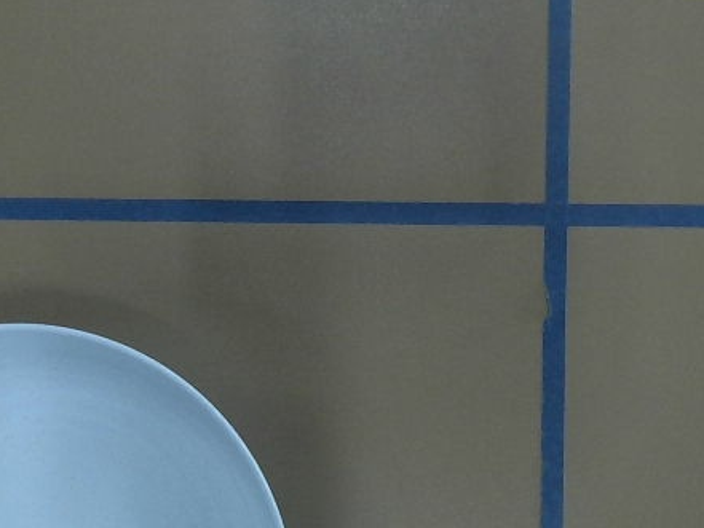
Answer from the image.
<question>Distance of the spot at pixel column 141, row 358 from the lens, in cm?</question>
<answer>Maybe 30.6 cm.</answer>
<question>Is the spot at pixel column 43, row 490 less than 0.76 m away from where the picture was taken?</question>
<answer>yes</answer>
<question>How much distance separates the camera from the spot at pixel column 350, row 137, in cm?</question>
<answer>It's about 33.3 cm away.</answer>
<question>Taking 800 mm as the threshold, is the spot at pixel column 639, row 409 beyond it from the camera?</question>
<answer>no</answer>
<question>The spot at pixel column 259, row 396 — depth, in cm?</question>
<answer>It's about 32.7 cm away.</answer>
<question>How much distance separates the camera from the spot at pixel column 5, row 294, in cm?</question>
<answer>33.2 cm, roughly.</answer>
